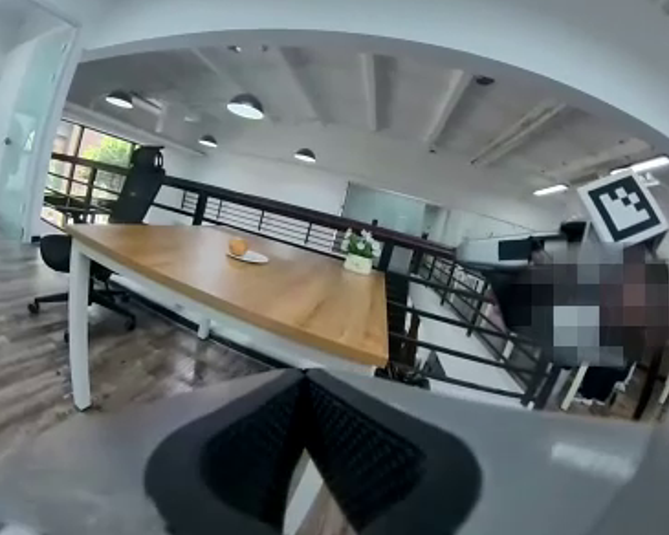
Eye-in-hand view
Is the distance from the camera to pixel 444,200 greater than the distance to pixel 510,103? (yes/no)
Yes

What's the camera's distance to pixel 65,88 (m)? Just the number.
1.59

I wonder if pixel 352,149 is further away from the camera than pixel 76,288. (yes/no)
Yes

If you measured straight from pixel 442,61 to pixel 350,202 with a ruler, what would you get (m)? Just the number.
4.66

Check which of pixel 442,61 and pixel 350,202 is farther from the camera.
pixel 350,202

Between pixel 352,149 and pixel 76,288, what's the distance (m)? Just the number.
5.71

